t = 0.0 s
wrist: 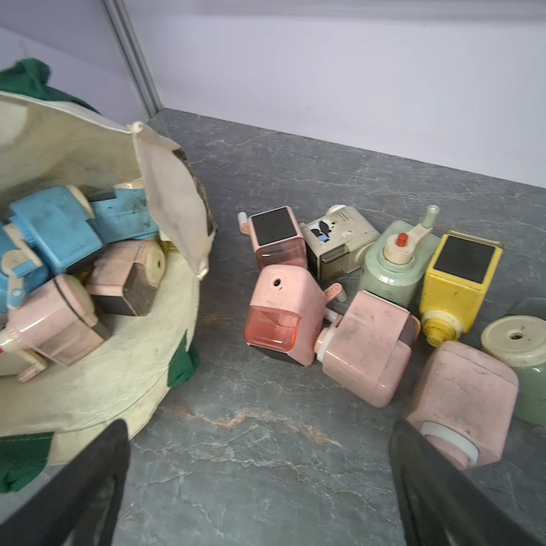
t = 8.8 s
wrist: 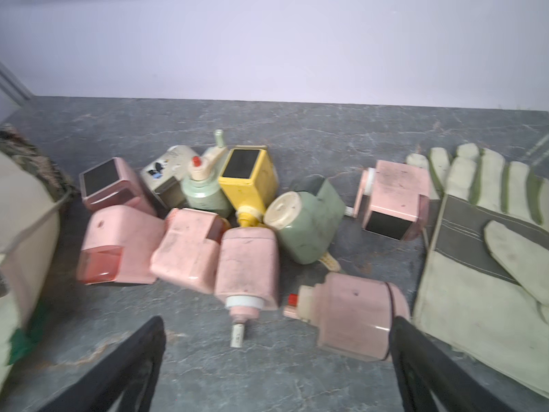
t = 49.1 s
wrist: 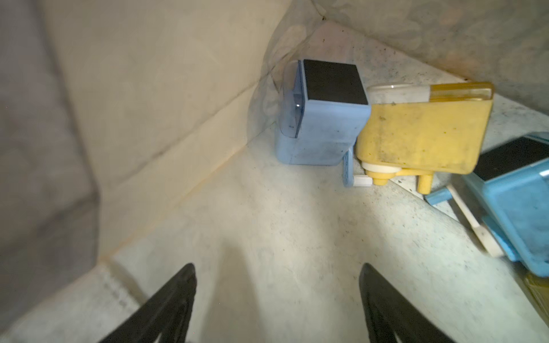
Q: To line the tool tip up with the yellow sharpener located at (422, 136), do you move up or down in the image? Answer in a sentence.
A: Aiming the end effector at the yellow sharpener located at (422, 136) requires, in the camera image, a move up.
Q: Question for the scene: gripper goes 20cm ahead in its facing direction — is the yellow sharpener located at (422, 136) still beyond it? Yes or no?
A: No.
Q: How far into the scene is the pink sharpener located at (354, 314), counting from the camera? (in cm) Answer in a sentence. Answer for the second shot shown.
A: The distance from the camera to the pink sharpener located at (354, 314) comes out to 17.7cm.
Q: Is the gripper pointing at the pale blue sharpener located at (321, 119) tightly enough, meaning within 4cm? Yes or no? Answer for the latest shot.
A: No.
